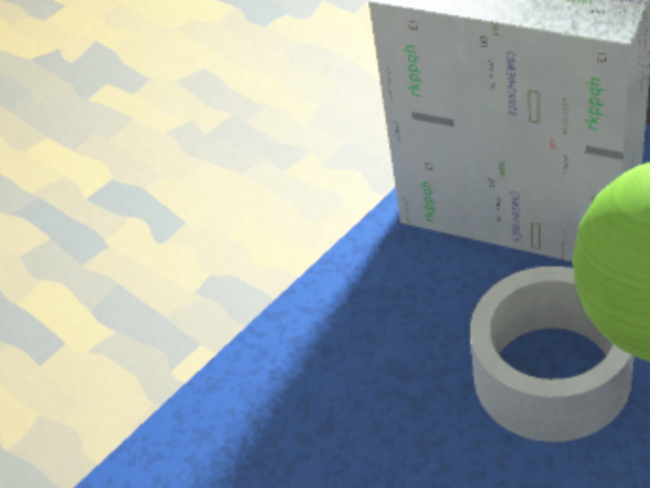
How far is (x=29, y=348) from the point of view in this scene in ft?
5.552

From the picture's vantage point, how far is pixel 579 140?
67.9 centimetres

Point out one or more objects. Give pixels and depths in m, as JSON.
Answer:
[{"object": "box", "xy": [509, 91], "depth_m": 0.675}]

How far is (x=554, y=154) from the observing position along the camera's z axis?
2.284ft

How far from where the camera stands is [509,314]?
2.310 feet
